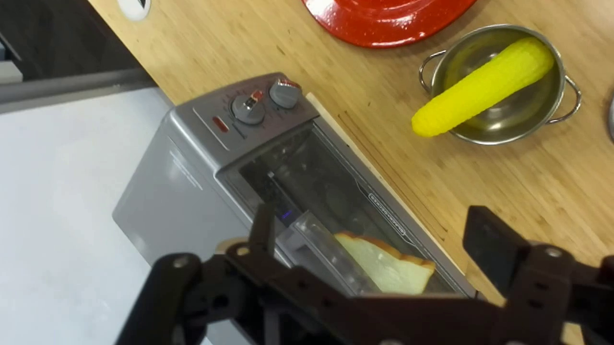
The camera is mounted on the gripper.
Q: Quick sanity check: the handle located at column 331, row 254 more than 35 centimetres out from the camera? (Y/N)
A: N.
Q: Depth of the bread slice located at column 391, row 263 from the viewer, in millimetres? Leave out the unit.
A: 418
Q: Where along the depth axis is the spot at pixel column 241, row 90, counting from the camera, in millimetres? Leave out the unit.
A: 403
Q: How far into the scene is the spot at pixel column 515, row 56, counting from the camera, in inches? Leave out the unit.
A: 13.5
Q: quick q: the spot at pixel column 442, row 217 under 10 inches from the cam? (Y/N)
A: N.
